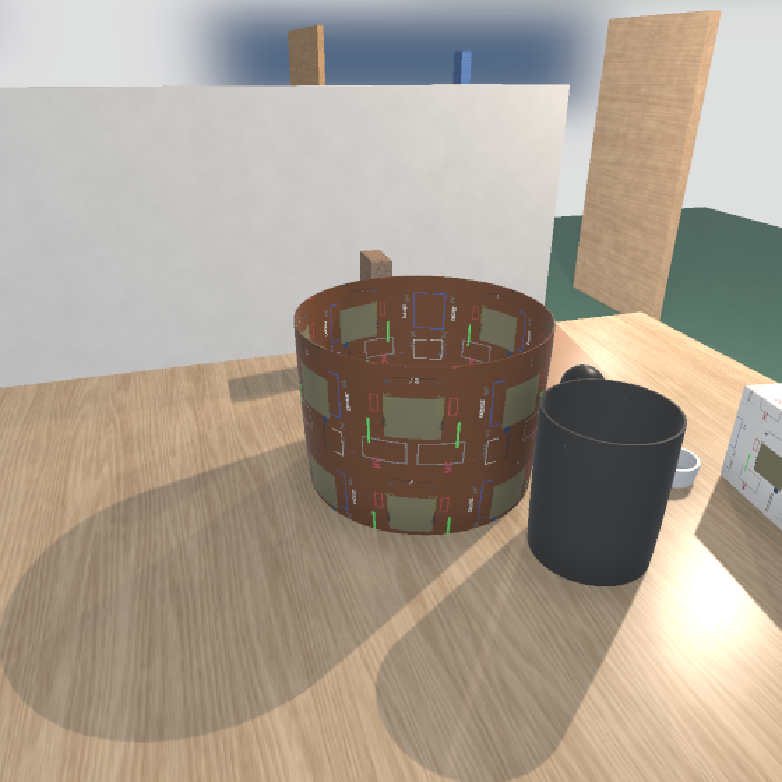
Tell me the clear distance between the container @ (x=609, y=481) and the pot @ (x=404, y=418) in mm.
16

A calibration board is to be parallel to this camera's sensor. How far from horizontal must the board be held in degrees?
63

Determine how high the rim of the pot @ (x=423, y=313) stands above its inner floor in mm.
170

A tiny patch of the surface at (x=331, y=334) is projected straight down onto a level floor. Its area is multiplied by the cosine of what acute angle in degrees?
88

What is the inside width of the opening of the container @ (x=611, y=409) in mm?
111

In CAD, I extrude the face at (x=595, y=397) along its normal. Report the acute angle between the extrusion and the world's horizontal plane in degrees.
0

